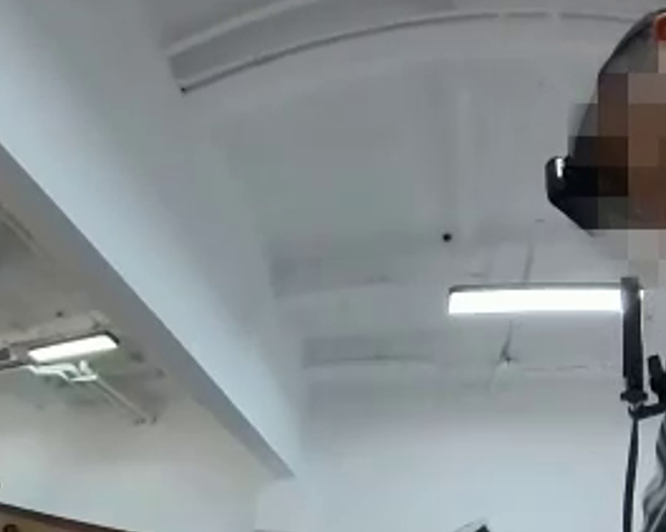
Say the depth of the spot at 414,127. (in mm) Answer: approximately 2352 millimetres
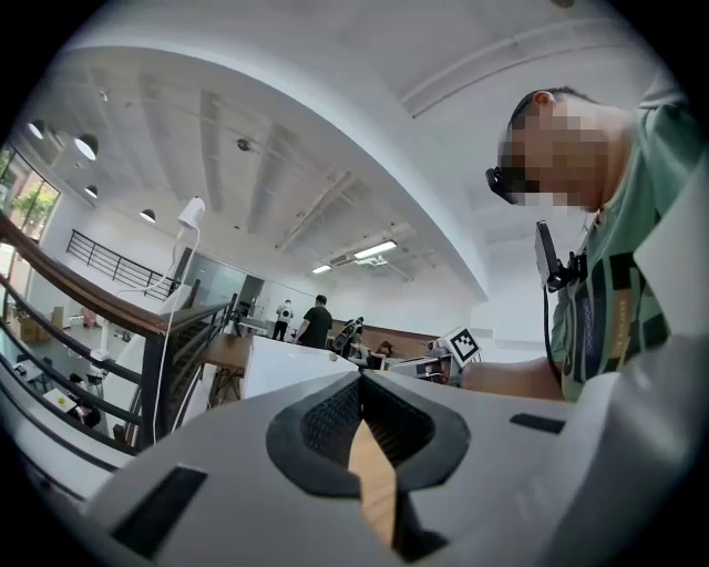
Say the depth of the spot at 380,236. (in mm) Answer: approximately 3696 millimetres
